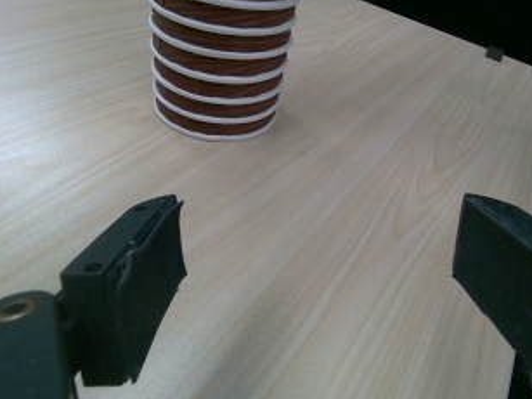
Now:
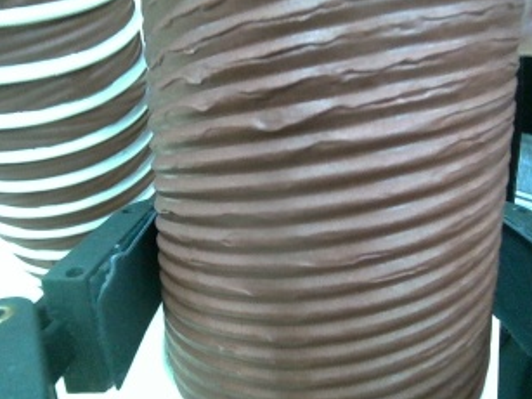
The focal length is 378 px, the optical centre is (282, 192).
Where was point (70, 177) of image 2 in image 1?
[247, 2]
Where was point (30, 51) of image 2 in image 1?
out of view
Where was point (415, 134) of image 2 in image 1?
out of view
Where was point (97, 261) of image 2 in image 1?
on the gripper
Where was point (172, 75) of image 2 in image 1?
out of view
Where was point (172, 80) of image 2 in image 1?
out of view
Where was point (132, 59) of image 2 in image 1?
out of view
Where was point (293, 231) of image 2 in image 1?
out of view
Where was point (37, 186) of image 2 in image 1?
[224, 2]
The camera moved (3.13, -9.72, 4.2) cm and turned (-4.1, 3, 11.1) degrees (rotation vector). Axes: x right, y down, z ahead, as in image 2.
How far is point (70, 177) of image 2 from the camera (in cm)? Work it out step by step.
In image 1: (247, 2)
Lens distortion: small
Corrected for the turn = (247, 2) rotated by (4.1, -3, -11.1) degrees = (185, -22)
Shift in y = -22 − 177 = -199 px
Pixels from centre = -22 − 192 = -214 px
Depth = (focal length × move down − pixels from centre × move ahead) / shift = (378 × (-9.72) − (-214) × 4.2) / (-199) = (-3674.16 − (-898.8)) / (-199) = -2775.36 / (-199) = 13.9 cm
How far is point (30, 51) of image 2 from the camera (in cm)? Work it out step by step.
In image 1: out of view, so can't triangulate
Estimated depth ≈ 10.6 cm
